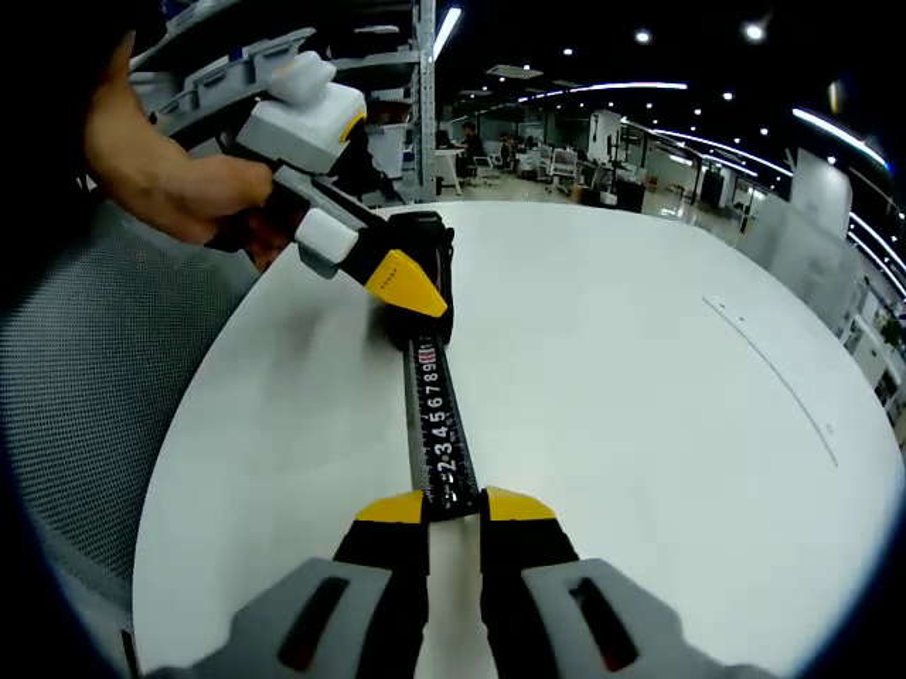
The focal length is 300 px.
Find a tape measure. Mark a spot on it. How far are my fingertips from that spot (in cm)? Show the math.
Where the fingertips would meet: pixel (468, 485), depth ≈ 12.5 cm
Tape measure: pixel (439, 449), depth ≈ 14.1 cm
Forward = object depth - fingertip depth = 14.1 - 12.5 = 1.6 cm
Right of the fingertips ≈ -1.4 cm
Down from the fingertips ≈ -1.3 cm
Distance = √(forward² + right² + down²) = √(1.6² + (-1.4)² + (-1.3)²) = 2.5 cm
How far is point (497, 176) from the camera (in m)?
4.81
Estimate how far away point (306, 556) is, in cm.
10.3
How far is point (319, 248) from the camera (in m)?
0.14
